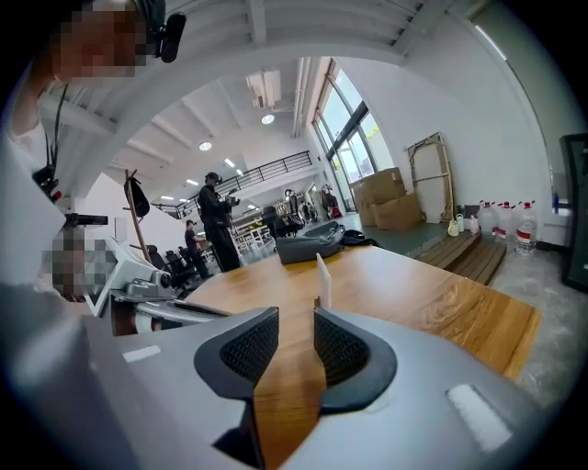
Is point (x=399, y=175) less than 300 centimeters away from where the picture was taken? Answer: Yes
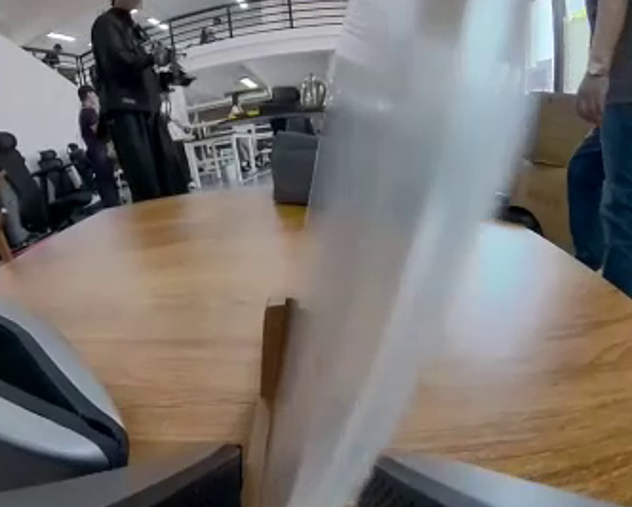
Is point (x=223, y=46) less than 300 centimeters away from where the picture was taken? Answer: No
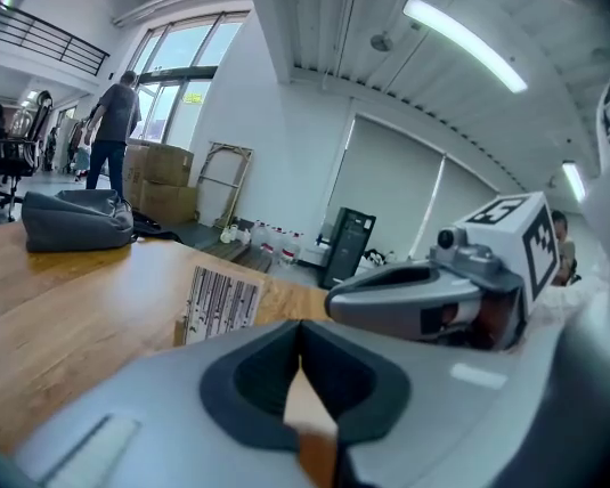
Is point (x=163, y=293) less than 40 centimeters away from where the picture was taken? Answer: Yes
